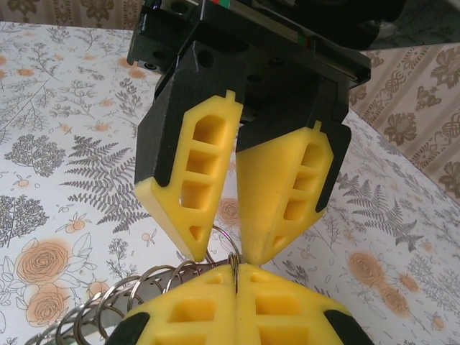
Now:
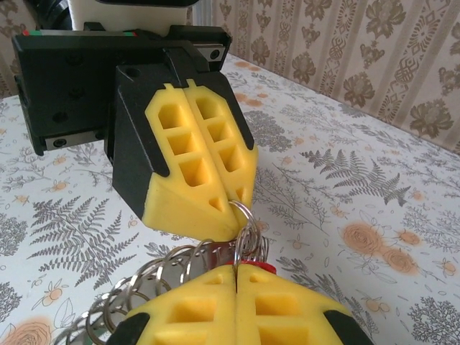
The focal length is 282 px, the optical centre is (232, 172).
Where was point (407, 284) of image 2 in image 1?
[395, 323]
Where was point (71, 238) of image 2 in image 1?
[102, 179]
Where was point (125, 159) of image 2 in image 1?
moved
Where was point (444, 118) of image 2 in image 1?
out of view
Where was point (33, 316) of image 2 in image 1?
[55, 238]
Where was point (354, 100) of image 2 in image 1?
[393, 136]
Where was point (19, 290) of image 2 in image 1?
[47, 210]
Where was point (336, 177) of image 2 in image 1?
[357, 204]
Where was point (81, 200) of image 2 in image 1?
[118, 147]
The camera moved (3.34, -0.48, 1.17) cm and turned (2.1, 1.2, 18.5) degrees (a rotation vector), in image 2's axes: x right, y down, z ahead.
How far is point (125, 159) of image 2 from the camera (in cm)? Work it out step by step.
Same point in image 1: it moved, so can't triangulate
Depth by eye ≈ 11.4 cm
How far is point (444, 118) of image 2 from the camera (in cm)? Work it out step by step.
Same point in image 1: out of view, so can't triangulate
Depth by eye ≈ 47.5 cm
